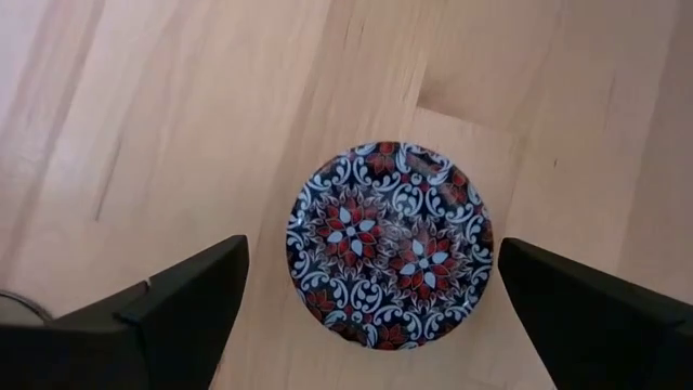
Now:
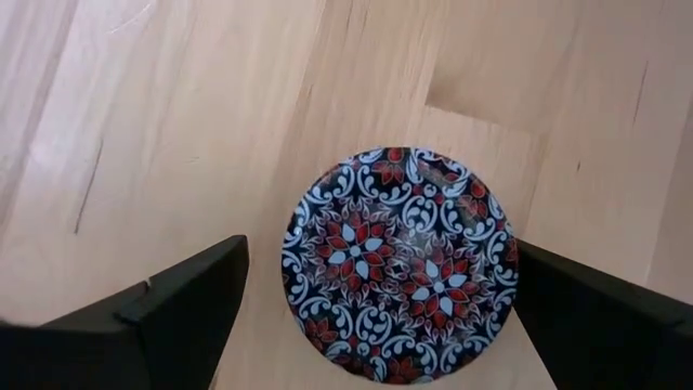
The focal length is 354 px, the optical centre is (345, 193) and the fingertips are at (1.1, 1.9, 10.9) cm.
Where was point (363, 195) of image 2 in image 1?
[358, 183]
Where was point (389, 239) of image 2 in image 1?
[381, 221]
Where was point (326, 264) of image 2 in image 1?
[325, 243]
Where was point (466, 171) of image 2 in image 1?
[448, 163]
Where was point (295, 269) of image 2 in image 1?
[298, 247]
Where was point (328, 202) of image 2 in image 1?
[328, 188]
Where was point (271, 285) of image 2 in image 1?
[275, 264]
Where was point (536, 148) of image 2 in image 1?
[517, 147]
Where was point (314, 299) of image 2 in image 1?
[314, 273]
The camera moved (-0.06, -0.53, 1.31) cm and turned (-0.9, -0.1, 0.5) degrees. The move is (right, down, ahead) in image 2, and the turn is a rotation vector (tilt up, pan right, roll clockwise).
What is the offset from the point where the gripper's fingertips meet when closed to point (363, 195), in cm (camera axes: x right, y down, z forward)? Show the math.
In image 1: (358, 183)
Lens distortion: small
Corrected for the turn = (358, 183) rotated by (0.9, 0.1, -0.5) degrees = (359, 177)
Disparity in y = 177 - 195 = -18 px
Pixels from centre = 177 - 193 = -16 px
Depth = (focal length * move down - pixels from centre * move ahead) / disparity = (354 * (-0.53) - (-16) * 1.31) / (-18) = (-187.62 - (-20.96)) / (-18) = -166.66 / (-18) = 9.3 cm
Right of the camera = (x - centre x) * depth / focal length = (363 - 345) * 9.3 / 354 = 0.5 cm
Down from the camera = (y - centre y) * depth / focal length = (195 - 193) * 9.3 / 354 = 0.1 cm
From the fingertips = (right, down, depth) - fingertips = (0.5, 0.1, 9.3) - (1.1, 1.9, 10.9) = (-0.6, -1.8, -1.6) cm
Would the fingertips close on that exact spot? no
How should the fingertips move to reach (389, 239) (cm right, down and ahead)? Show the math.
In image 1: (381, 221)
Lens distortion: small
Corrected for the turn = (381, 221) rotated by (0.9, 0.1, -0.5) degrees = (382, 215)
Disparity in y = 215 - 239 = -24 px
Pixels from centre = 215 - 193 = 22 px
Depth = (focal length * move down - pixels from centre * move ahead) / disparity = (354 * (-0.53) - 22 * 1.31) / (-24) = (-187.62 - 28.82) / (-24) = -216.44 / (-24) = 9.0 cm
Right of the camera = (x - centre x) * depth / focal length = (389 - 345) * 9.0 / 354 = 1.1 cm
Down from the camera = (y - centre y) * depth / focal length = (239 - 193) * 9.0 / 354 = 1.2 cm
From the fingertips = (right, down, depth) - fingertips = (1.1, 1.2, 9.0) - (1.1, 1.9, 10.9) = (0.0, -0.7, -1.9) cm
Would the fingertips close on that exact spot? maybe
